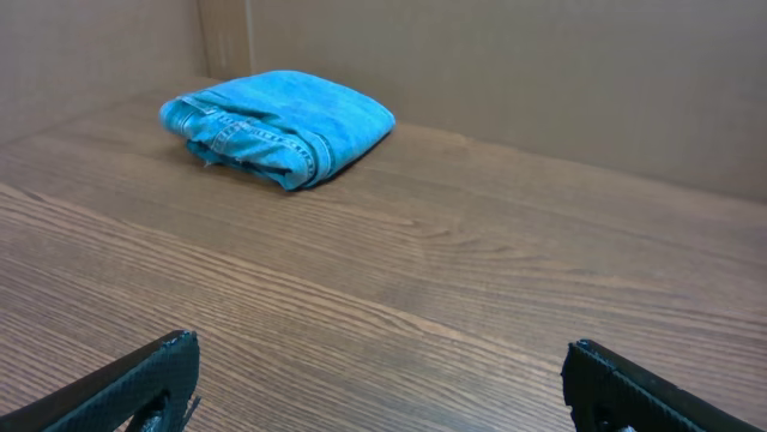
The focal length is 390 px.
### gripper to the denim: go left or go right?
Left

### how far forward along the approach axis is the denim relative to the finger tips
0.358 meters

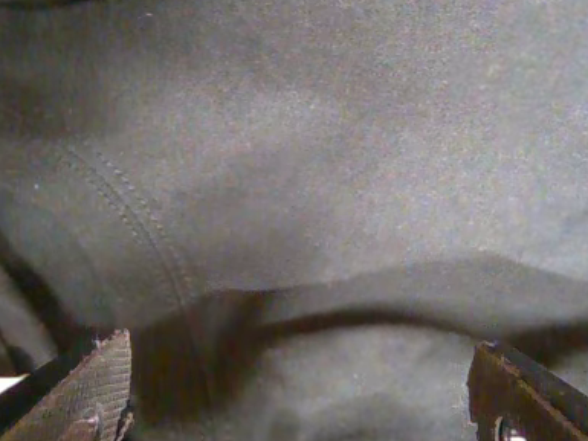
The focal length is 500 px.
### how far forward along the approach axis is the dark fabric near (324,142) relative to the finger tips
0.080 meters

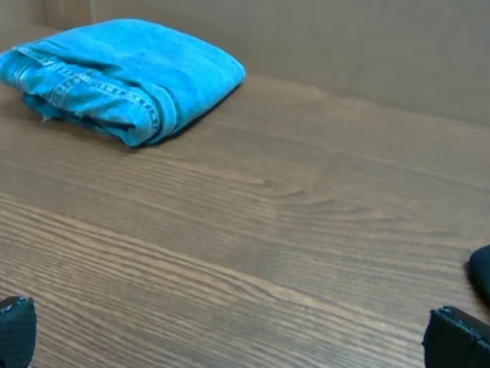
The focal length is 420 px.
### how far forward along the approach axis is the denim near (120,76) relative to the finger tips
0.358 meters

